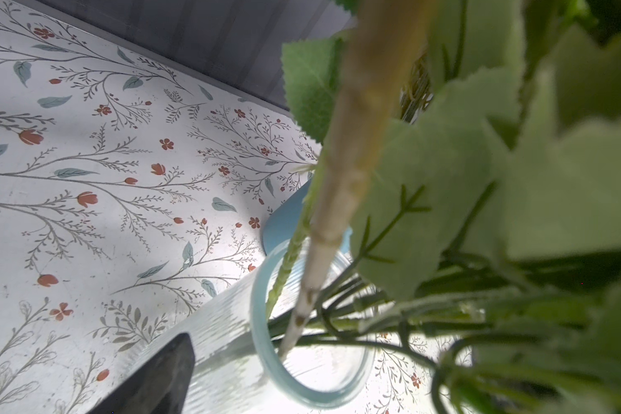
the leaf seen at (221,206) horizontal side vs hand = left
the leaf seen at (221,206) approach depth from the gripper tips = 248 mm
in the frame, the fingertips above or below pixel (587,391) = above
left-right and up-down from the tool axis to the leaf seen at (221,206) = left: 136 mm, down: 92 mm
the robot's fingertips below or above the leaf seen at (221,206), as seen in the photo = below
